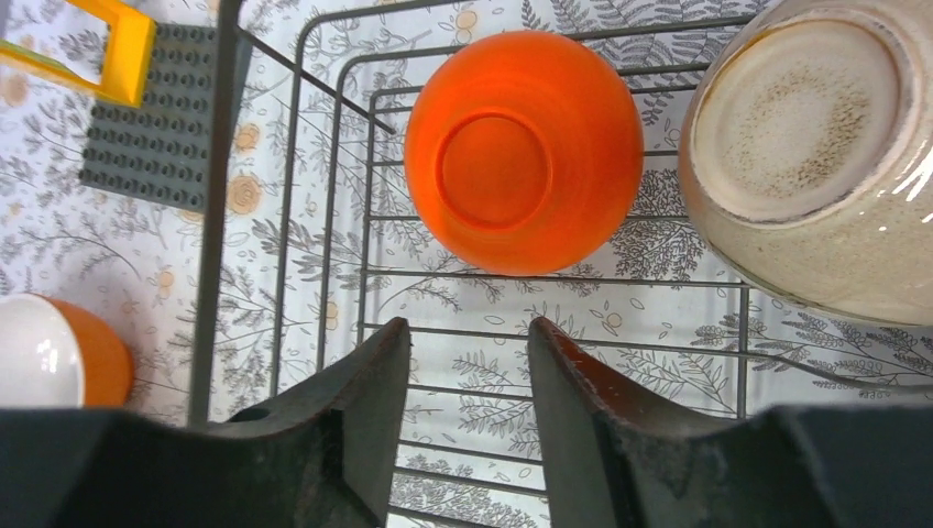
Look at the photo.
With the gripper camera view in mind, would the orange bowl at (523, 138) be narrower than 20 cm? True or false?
True

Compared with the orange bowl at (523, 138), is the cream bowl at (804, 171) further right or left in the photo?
Right

